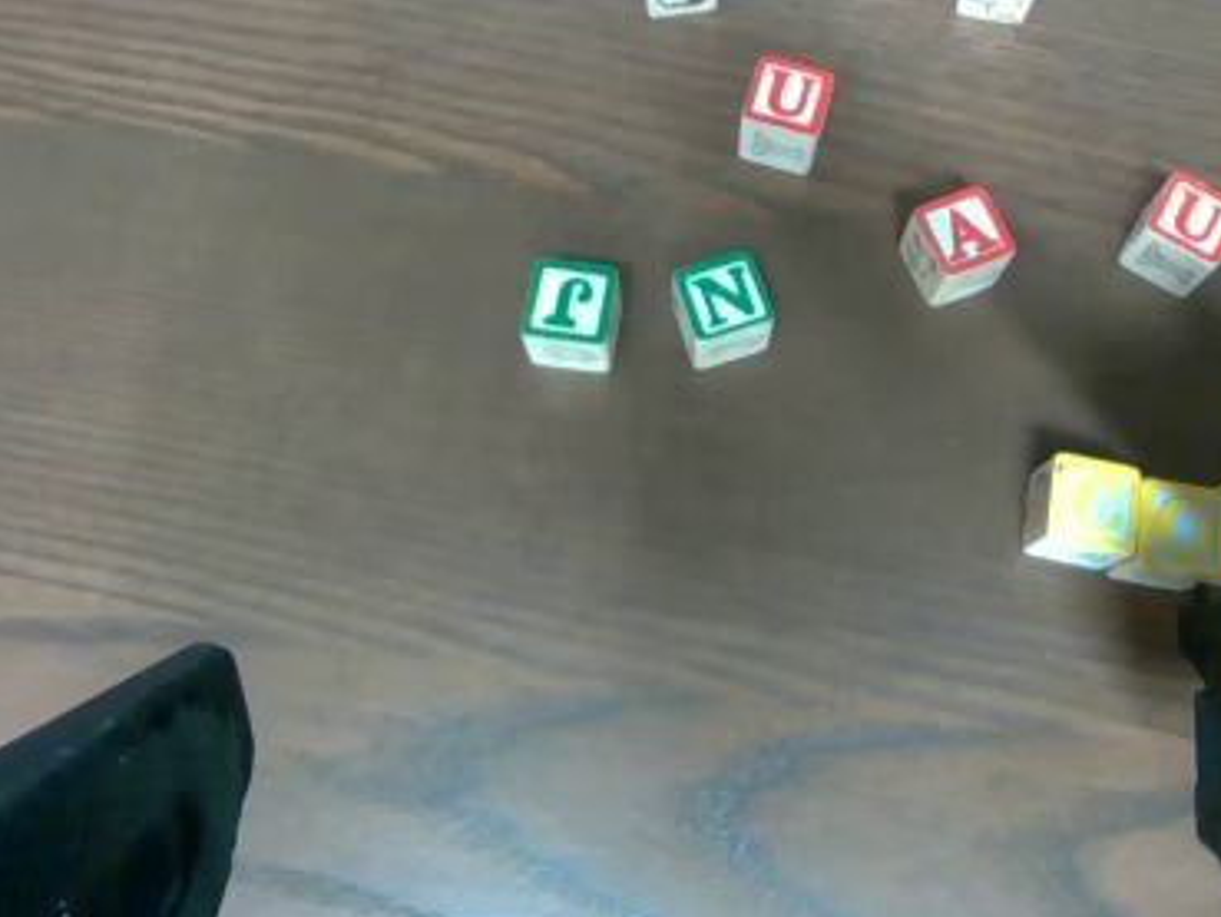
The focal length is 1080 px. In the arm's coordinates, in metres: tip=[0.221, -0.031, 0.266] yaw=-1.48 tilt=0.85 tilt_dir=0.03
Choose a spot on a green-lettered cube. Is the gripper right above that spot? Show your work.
Green-lettered cube: at (577, 299)
Going straight down, the gripper lands at: (673, 757)
Gap right in the picture: about -0.038 m
Gap up in the picture: about 0.147 m
Picture right, in the arm's axes = (cos(yaw), sin(yaw)) = (cos(-1.48), sin(-1.48)) = (0.091, -0.996)
Picture up, in the arm's axes = (-sin(yaw), cos(yaw)) = (0.996, 0.091)
Move = gap right * picture right + gap up * picture up = -0.038 * (0.091, -0.996) + 0.147 * (0.996, 0.091) = (0.143, 0.051) m
Goal = tip + move = (0.221, -0.031) + (0.143, 0.051) = (0.364, 0.020) m
Length of the move = sqrt(0.143^2 + 0.051^2) = 0.152 m
Lined up (within 0.02 m)? 0.152 >= 0.02, so no
